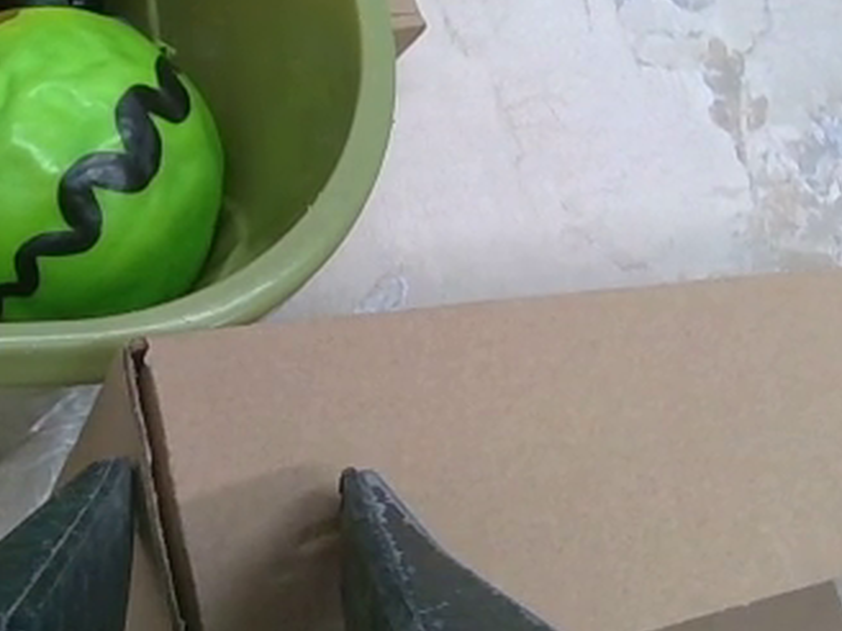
(1) To slide the green ball toward the centre of the photo, which side of it should I push, right or left?
Solution: Left.
(2) Suppose you trimmed away the right half of the picture. Would most of the green ball remain?
Solution: Yes.
